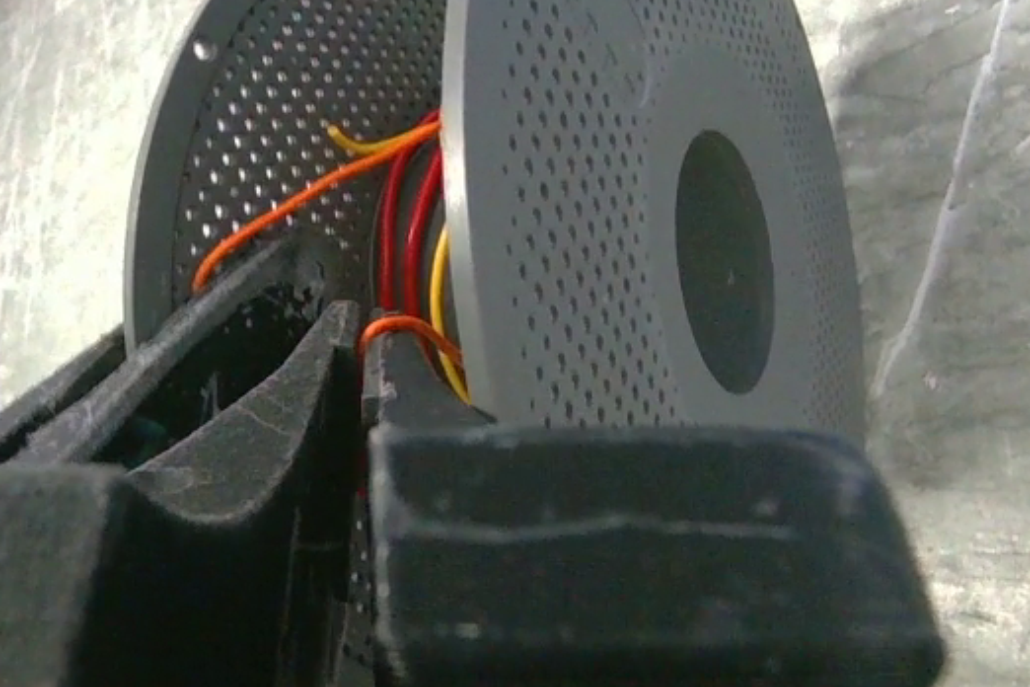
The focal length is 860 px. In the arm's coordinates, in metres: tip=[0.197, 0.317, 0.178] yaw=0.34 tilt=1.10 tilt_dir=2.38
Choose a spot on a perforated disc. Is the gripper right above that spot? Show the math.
Perforated disc: pixel (310, 52)
Spot straight below the gripper: (743, 301)
Error right in the picture ≈ -0.024 m
Error up in the picture ≈ 0.055 m
Picture right, in the arm's axes = (cos(yaw), sin(yaw)) = (cos(0.34), sin(0.34)) = (0.943, 0.333)
Picture up, in the arm's axes = (-sin(yaw), cos(yaw)) = (-0.333, 0.943)
Move = error right × picture right + error up × picture up = -0.024 × (0.943, 0.333) + 0.055 × (-0.333, 0.943) = (-0.041, 0.044) m
Target = tip + move = (0.197, 0.317) + (-0.041, 0.044) = (0.156, 0.361) m
Length of the move = √((-0.041)² + 0.044²) = 0.060 m
Lined up (within 0.02 m)? 0.060 ≥ 0.02, so no
